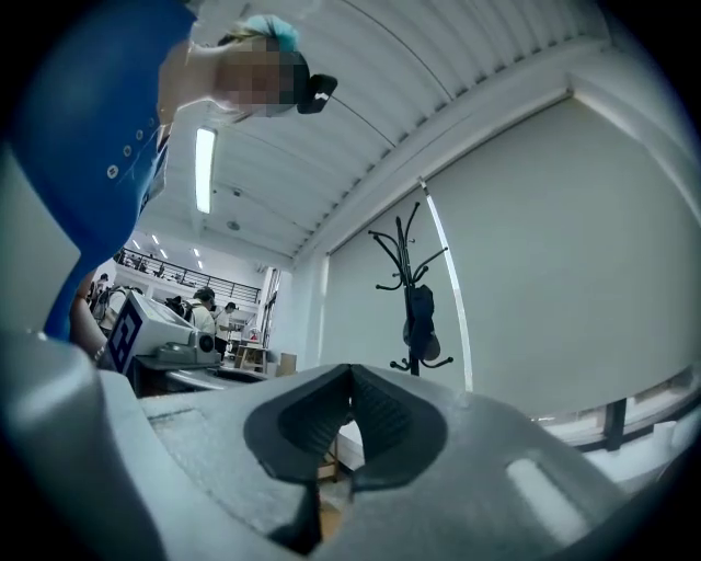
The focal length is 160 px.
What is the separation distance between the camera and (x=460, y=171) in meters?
1.084

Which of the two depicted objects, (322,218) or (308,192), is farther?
(322,218)

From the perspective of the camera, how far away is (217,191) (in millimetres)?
1657

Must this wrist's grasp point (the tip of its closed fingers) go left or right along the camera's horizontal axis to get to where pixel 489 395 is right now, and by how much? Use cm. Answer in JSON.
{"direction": "right", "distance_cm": 73.3}

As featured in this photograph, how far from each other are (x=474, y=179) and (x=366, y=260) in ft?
4.128

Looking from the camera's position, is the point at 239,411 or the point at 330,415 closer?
the point at 239,411

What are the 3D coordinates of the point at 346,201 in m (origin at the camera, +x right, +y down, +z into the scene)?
(-0.073, -0.996, 1.906)

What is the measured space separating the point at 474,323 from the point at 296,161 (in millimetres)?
2139

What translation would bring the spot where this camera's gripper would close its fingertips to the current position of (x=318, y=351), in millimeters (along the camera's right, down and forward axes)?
(-438, 840, 1923)

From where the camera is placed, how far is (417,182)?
1.405m

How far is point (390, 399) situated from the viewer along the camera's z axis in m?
0.069

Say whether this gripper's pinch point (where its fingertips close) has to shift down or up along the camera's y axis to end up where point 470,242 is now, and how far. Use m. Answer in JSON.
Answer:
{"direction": "up", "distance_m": 0.317}

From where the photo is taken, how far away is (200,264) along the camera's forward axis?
4854mm

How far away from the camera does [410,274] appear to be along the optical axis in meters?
0.669

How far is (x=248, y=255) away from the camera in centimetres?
267.8

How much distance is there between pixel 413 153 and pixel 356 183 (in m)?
0.745

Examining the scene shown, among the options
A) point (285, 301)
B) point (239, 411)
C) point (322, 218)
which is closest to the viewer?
point (239, 411)

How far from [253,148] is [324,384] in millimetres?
2143

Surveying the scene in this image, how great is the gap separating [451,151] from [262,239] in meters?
2.924

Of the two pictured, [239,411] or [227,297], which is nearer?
[239,411]

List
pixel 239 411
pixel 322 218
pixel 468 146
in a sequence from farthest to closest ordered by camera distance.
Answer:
pixel 322 218 > pixel 468 146 > pixel 239 411

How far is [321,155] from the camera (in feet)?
4.799

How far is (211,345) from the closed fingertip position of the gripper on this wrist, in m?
0.147

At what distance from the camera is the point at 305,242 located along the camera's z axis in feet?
9.123

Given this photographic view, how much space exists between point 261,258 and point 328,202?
169.4cm

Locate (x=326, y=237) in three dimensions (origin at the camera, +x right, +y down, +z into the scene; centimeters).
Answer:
(-37.9, -66.6, 238.0)

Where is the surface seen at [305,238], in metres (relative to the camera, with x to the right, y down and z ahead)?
(-0.804, -0.743, 2.688)
